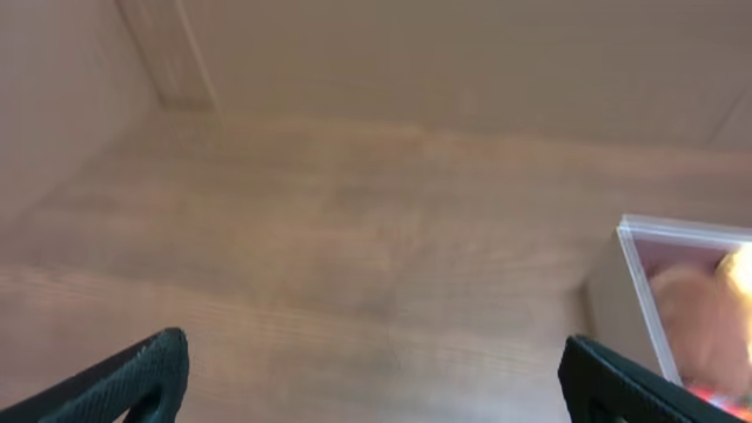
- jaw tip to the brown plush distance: 0.32 meters
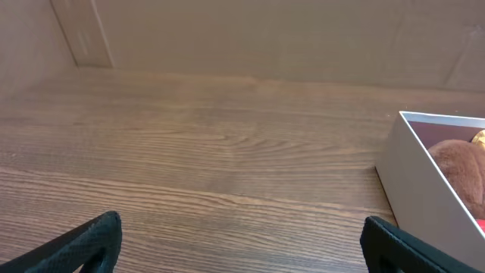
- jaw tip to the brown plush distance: 0.27 meters
